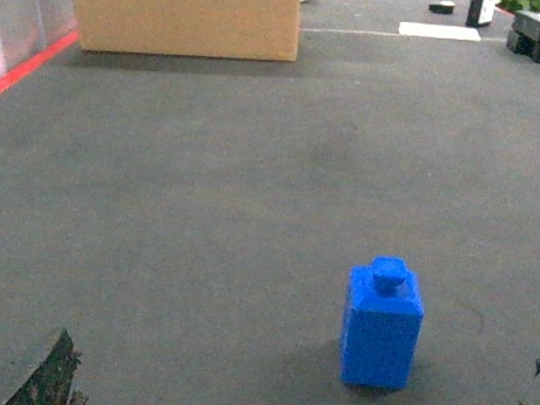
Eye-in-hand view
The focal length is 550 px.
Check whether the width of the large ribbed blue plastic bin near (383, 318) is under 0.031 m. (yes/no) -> No.
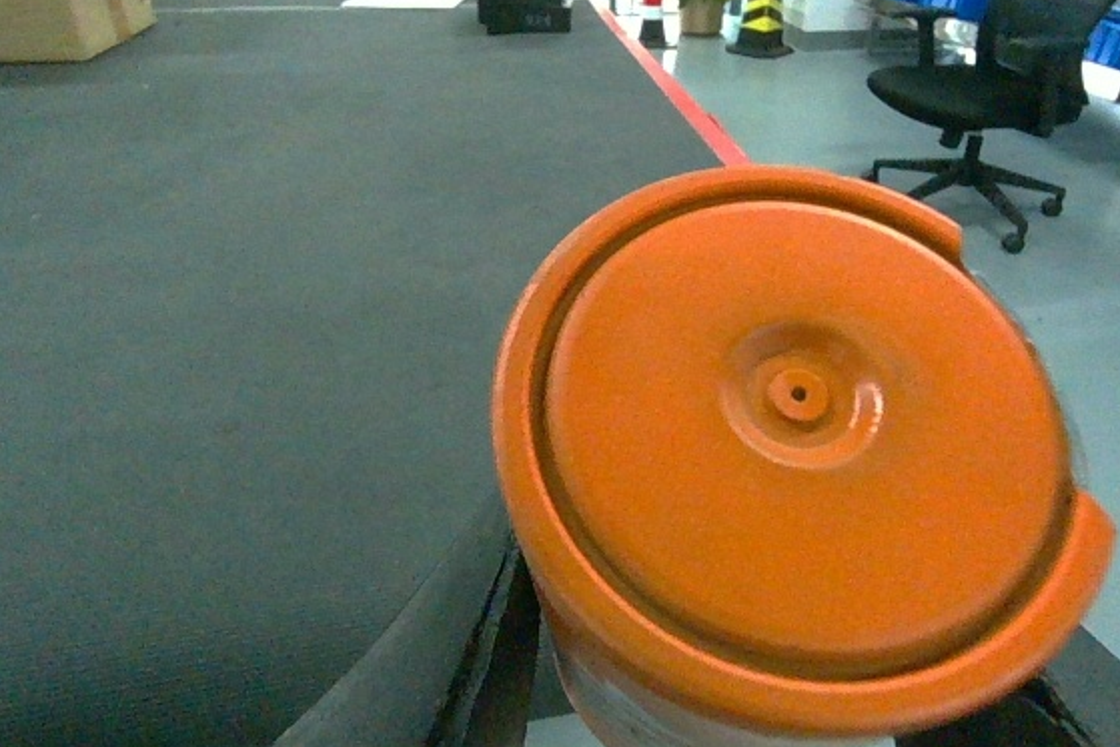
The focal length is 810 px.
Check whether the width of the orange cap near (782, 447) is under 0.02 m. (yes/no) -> No.
